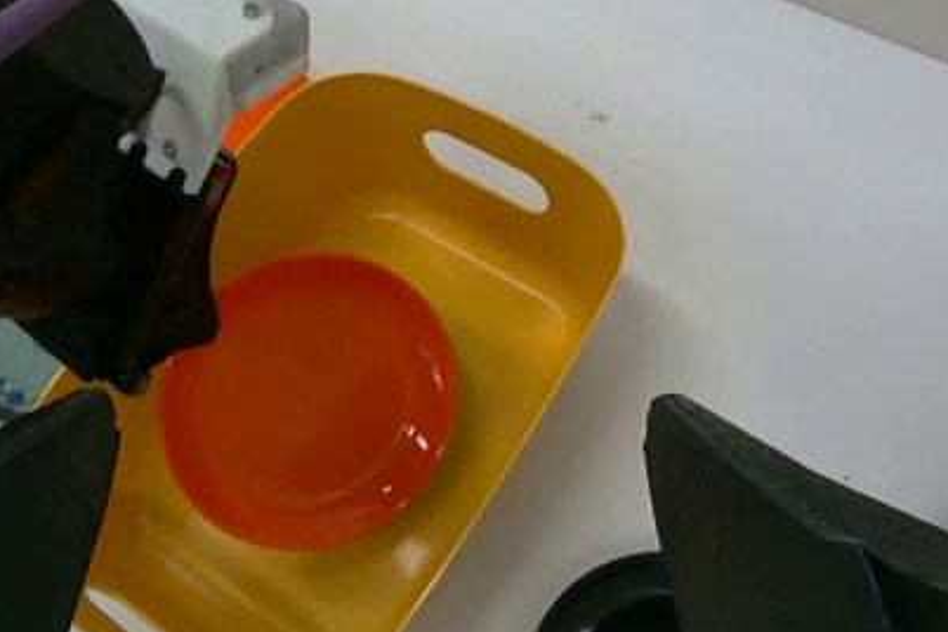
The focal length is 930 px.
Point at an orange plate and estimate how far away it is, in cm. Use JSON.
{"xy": [310, 406], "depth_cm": 48.0}
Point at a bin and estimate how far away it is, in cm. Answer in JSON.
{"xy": [581, 241], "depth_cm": 49.8}
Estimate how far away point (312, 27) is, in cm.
66.6
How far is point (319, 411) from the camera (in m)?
0.48
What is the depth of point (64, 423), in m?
0.13
